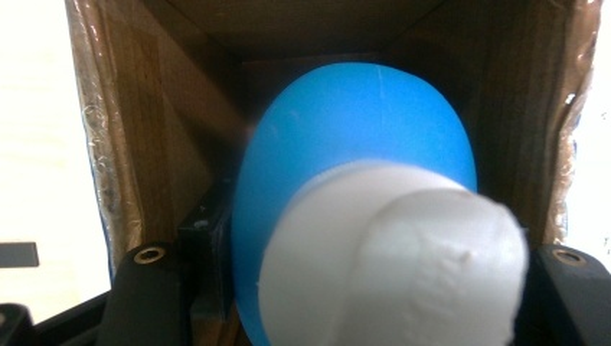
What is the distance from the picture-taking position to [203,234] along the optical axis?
74 millimetres

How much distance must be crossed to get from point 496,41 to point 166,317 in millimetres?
105

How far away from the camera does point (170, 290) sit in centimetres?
6.3

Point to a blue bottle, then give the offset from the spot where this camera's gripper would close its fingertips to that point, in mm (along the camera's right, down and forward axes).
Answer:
[346, 136], offset (0, -16, -41)

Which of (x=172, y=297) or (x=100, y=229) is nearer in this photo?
(x=172, y=297)

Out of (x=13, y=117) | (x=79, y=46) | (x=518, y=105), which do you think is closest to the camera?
(x=79, y=46)

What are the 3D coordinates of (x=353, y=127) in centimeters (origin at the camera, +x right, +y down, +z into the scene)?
(1.1, -1.1, 7.3)

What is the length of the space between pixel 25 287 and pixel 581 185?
455 millimetres

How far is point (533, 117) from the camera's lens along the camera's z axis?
76 mm

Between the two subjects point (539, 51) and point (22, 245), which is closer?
point (539, 51)

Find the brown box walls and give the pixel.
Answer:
(157,144)

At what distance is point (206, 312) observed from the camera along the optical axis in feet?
0.26

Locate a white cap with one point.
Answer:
(402,265)

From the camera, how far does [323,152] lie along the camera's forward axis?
7.2 cm

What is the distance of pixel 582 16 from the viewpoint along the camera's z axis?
0.204ft

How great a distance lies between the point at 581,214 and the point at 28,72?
43.4cm

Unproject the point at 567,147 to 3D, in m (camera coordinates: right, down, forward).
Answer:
(0.052, -0.005, 0.062)

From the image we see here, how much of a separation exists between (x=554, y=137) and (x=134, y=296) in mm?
92

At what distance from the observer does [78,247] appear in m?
0.25

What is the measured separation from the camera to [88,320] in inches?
2.71
